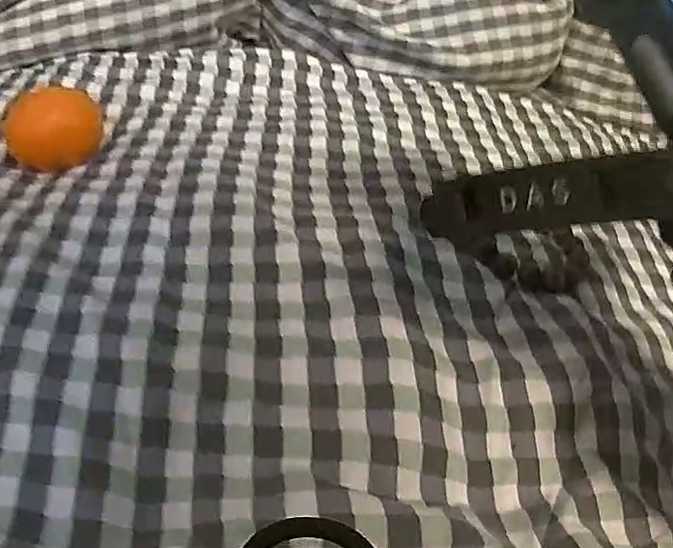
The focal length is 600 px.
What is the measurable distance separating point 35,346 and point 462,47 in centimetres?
38.5

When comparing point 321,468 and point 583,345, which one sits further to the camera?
point 583,345

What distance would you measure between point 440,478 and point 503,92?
37.9 cm

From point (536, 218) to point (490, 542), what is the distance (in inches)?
3.86

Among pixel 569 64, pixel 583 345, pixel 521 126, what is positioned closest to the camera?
pixel 583 345

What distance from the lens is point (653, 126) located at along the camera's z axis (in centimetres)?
46.3

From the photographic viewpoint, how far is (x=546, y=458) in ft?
0.650

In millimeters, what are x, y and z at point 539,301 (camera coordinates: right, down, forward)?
(92, 8, 262)

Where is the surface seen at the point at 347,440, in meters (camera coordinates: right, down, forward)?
(0.004, 0.053, 0.188)

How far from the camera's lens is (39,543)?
141 millimetres

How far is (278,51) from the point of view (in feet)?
1.385

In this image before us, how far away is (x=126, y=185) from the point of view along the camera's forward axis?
0.289 m

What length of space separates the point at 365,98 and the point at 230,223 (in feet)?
0.611

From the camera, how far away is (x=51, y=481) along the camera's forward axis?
0.158 m

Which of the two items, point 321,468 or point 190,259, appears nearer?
point 321,468

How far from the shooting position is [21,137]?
0.939 ft

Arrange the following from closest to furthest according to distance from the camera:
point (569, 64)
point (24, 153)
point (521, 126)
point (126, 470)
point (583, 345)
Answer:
point (126, 470), point (583, 345), point (24, 153), point (521, 126), point (569, 64)

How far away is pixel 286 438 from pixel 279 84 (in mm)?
297

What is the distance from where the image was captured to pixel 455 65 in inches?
17.42

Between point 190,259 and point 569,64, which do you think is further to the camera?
point 569,64

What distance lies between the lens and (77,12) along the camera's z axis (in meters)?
0.379

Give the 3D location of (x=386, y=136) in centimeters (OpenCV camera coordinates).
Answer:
(3.3, -8.7, 36.9)

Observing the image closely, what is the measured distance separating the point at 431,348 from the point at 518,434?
0.046 metres
